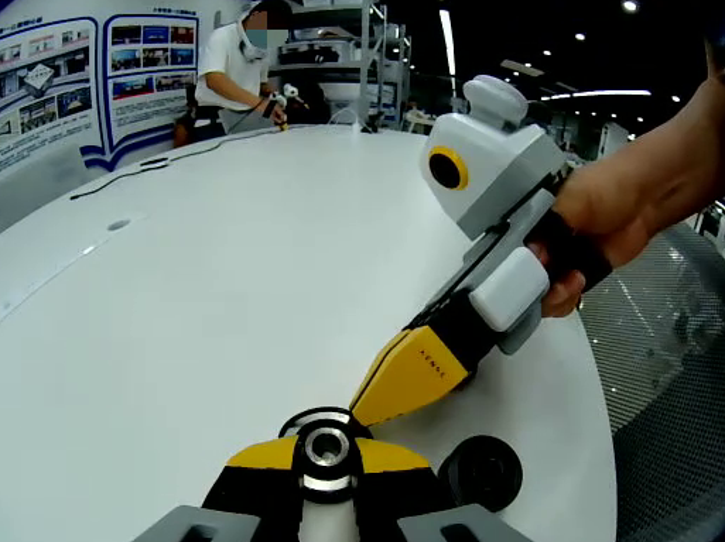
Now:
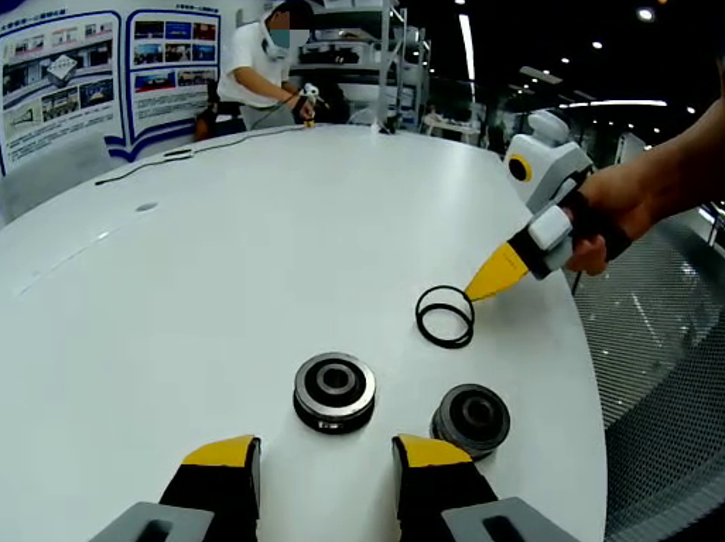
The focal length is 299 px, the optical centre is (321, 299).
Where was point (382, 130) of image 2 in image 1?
[364, 129]
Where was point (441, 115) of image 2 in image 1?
[423, 111]
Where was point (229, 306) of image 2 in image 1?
[204, 348]
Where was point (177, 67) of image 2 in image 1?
[155, 72]
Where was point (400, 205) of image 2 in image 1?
[388, 212]
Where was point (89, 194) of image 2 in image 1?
[65, 209]
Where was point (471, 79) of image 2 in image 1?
[452, 74]
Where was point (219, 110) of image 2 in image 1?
[198, 115]
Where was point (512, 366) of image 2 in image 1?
[520, 400]
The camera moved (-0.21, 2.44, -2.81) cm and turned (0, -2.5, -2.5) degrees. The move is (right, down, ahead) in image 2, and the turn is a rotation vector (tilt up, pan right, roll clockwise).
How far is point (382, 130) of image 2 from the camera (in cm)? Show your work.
In image 1: (364, 129)
Lens distortion: too large to triangulate
Estimated depth: about 125.8 cm
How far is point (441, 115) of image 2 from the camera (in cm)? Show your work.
In image 1: (423, 111)
Lens distortion: too large to triangulate
Estimated depth: about 420.3 cm
